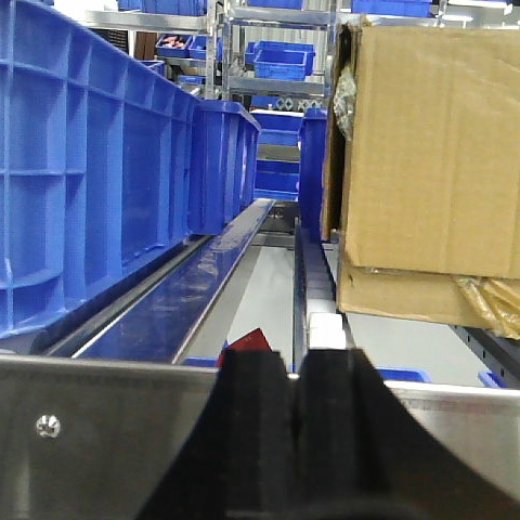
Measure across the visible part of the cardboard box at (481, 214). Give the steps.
True size: about 18.6 cm
Edge pixels: (479, 327), (486, 30)
Size in pixels = sqrt((486 - 479)^2 + (327 - 30)^2) = 297 px
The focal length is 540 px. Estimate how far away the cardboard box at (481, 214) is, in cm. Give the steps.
Depth = focal length * true size / size in pixels = 540 * 18.6 / 297 = 33.8 cm
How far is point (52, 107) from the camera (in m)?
0.275
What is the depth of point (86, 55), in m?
0.303
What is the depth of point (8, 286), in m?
0.255
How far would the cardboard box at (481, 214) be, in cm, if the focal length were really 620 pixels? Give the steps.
Depth = focal length * true size / size in pixels = 620 * 18.6 / 297 = 38.8 cm
